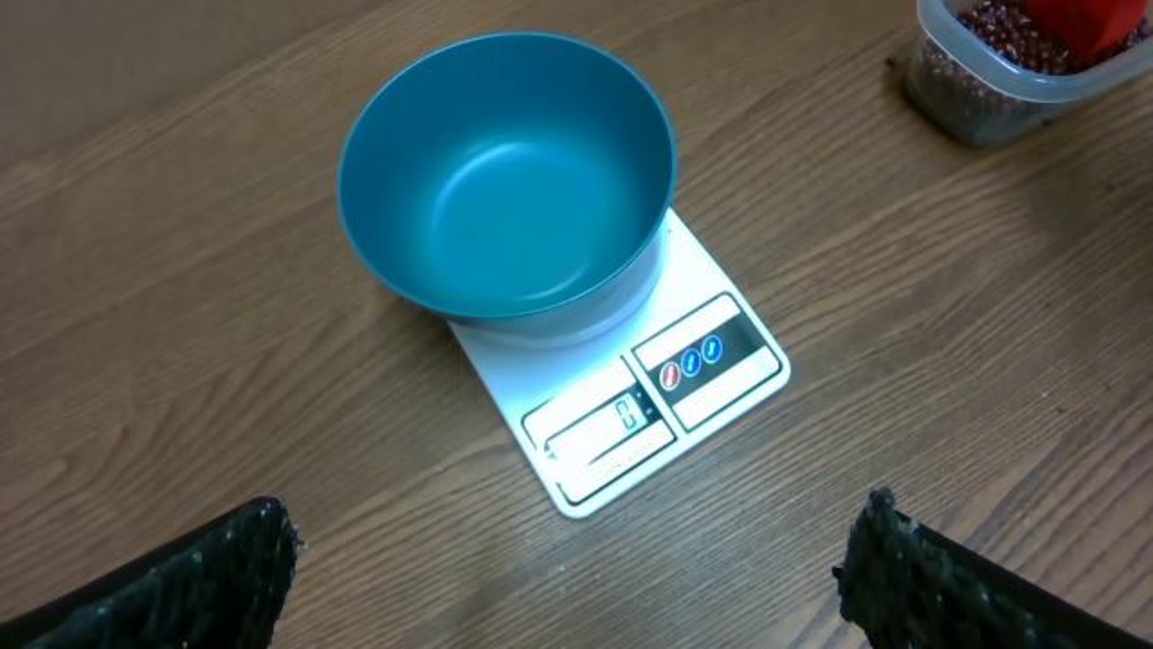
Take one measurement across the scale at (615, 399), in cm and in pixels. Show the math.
Physical span ~ 15.2 cm
Opposite edges: (510, 426), (737, 290)
Apparent span = sqrt((737 - 510)**2 + (426 - 290)**2) = 265 px
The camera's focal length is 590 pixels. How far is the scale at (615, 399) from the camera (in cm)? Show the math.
Distance = focal length * physical span / apparent span = 590 * 15.2 / 265 = 33.8 cm
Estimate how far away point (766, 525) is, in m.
0.313
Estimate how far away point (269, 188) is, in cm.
42.0
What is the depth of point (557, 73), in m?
0.329
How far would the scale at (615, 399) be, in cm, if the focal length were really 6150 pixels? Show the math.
Distance = focal length * physical span / apparent span = 6150 * 15.2 / 265 = 352.8 cm
